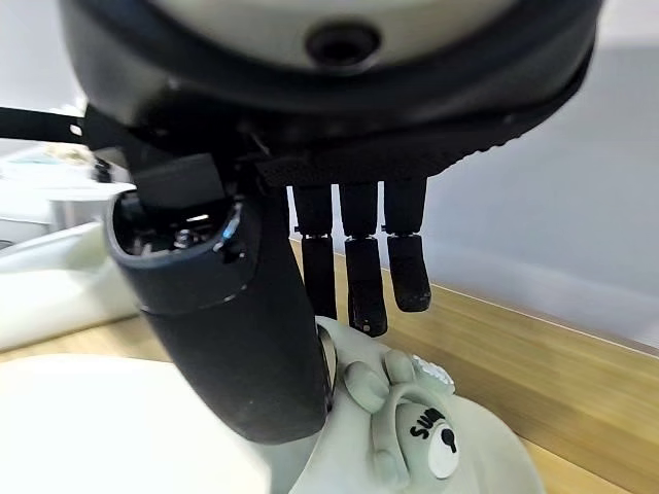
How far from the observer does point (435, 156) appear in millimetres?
67

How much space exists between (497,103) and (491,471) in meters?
0.120

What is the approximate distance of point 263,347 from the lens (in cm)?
6.5

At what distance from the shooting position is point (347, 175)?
7.6 cm

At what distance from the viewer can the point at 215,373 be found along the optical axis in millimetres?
66

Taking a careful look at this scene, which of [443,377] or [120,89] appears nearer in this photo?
[120,89]

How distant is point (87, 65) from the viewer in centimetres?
4.7

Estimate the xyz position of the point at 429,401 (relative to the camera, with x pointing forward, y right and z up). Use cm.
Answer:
(9.6, 3.1, -4.5)

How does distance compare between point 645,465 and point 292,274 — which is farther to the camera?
point 645,465

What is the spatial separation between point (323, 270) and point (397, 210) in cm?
4.6

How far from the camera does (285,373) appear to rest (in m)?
0.071

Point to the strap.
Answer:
(383, 437)

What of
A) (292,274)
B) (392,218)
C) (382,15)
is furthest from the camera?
(392,218)

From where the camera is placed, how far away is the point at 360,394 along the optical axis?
0.297 feet

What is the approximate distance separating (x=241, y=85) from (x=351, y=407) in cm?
8.5

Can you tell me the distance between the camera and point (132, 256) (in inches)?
2.07

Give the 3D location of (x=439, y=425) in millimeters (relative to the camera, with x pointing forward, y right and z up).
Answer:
(90, 32, -49)
